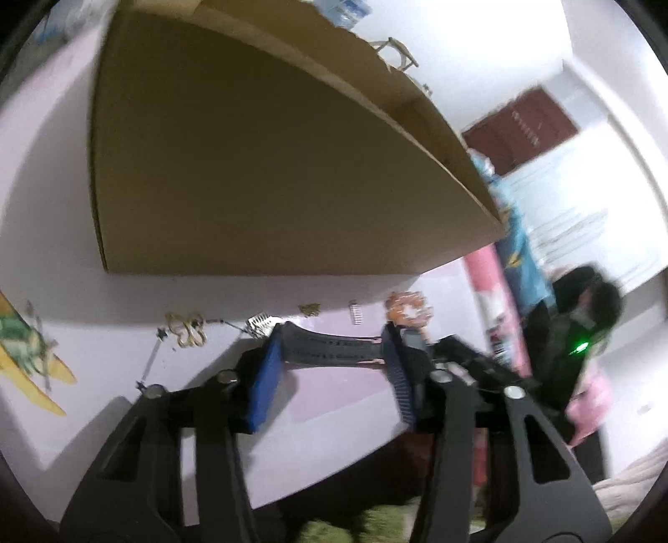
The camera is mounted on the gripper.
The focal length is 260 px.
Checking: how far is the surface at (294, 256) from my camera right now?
I'd say 12.7 centimeters.
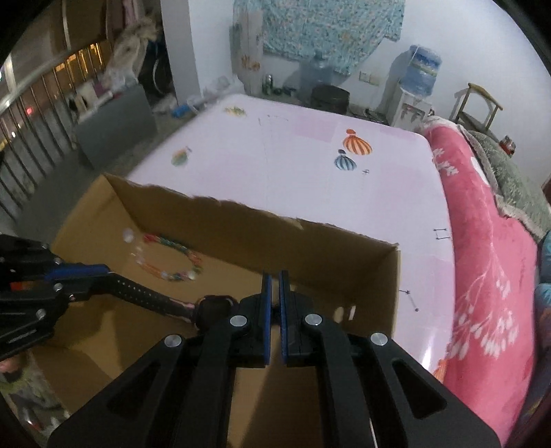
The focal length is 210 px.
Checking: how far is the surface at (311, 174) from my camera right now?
I'd say 33.3 centimeters.
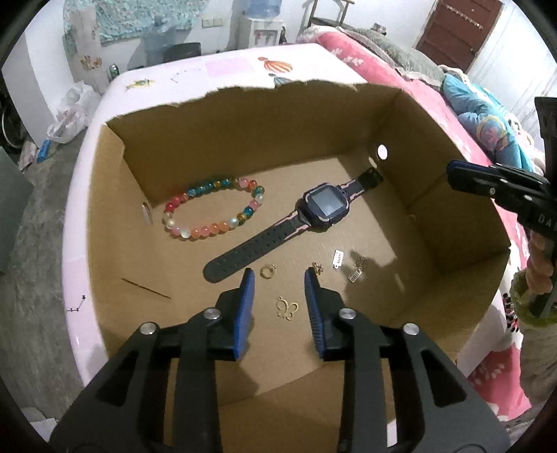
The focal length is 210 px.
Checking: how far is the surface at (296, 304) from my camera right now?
I'd say 17.7 centimeters.
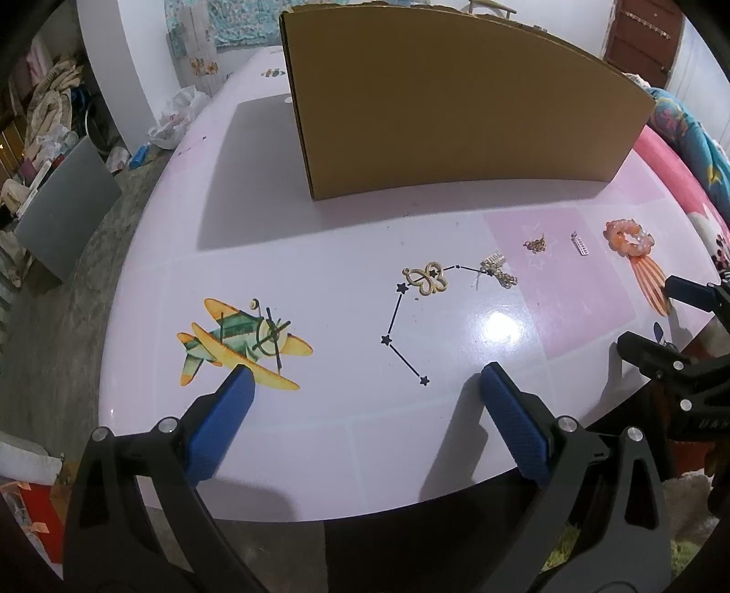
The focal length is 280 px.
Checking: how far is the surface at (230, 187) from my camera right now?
I'd say 17.5 centimeters.
